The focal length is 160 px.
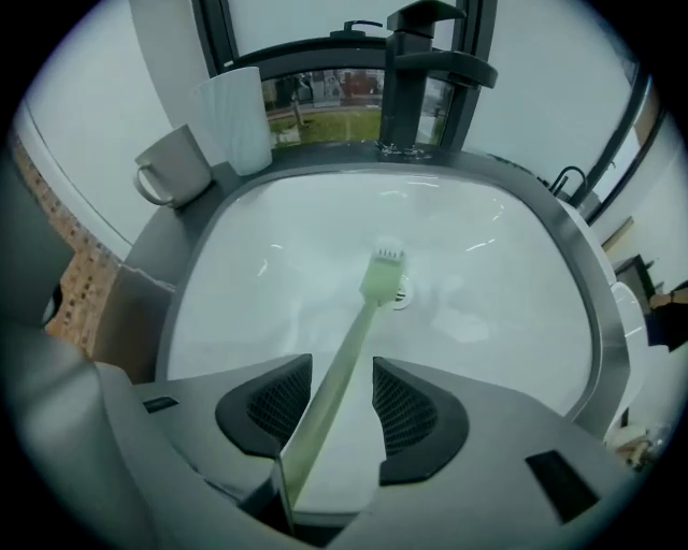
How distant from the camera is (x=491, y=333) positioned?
240mm

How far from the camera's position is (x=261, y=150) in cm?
17.7

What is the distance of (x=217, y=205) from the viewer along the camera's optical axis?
0.174 meters

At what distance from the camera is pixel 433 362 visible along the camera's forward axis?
238 millimetres

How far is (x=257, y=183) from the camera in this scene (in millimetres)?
190

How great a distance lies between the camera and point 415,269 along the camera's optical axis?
292mm

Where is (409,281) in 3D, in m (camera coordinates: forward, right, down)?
(0.292, 0.121, 0.015)

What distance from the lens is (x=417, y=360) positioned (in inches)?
9.51

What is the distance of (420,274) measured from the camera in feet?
0.954

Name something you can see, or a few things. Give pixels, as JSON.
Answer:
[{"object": "white sink", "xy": [485, 269]}, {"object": "pale green cleaning brush", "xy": [363, 315]}]

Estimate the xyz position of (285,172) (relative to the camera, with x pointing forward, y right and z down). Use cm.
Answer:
(19.4, -8.0, -13.9)
